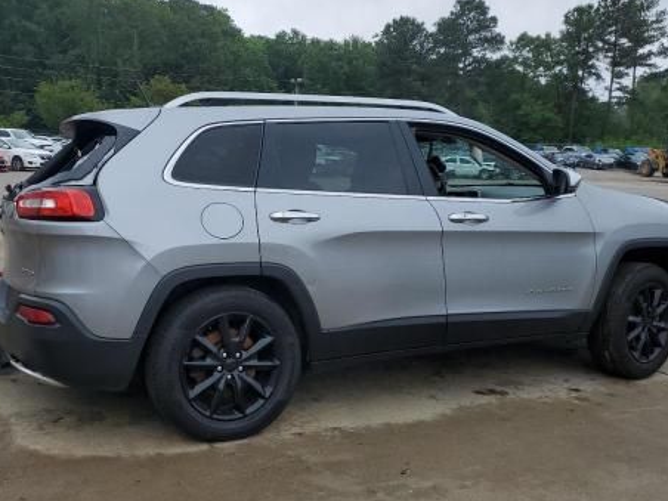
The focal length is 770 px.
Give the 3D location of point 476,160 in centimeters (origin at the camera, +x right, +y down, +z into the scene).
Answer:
(92, -58, 504)

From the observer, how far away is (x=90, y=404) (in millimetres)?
4407

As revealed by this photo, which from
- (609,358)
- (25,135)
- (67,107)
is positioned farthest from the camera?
(67,107)

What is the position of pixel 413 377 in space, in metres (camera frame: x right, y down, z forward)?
(0.53, 0.85, 5.19)

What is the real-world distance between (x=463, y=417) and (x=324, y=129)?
6.01 ft

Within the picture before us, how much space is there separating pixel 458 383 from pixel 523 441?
954 millimetres

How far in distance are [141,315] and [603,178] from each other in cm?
4642

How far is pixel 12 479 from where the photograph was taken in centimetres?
343

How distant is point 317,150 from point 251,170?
0.42 metres

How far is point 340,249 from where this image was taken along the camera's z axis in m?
4.06

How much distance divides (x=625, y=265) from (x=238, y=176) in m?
2.82

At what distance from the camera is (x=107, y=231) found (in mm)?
3539

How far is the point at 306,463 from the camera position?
3765 mm

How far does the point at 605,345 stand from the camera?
519 centimetres

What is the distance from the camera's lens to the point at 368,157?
14.2 ft

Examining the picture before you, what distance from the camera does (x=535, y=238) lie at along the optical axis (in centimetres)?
476

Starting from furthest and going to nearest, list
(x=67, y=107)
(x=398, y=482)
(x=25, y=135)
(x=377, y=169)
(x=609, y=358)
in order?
1. (x=67, y=107)
2. (x=25, y=135)
3. (x=609, y=358)
4. (x=377, y=169)
5. (x=398, y=482)

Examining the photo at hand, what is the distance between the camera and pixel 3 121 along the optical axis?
242ft

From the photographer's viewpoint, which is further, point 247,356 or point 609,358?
point 609,358

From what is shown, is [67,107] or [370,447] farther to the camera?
[67,107]

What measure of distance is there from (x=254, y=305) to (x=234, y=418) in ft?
2.00

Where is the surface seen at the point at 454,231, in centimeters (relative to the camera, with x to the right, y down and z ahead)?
(68, -11, 443)

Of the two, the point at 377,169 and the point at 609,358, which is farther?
the point at 609,358
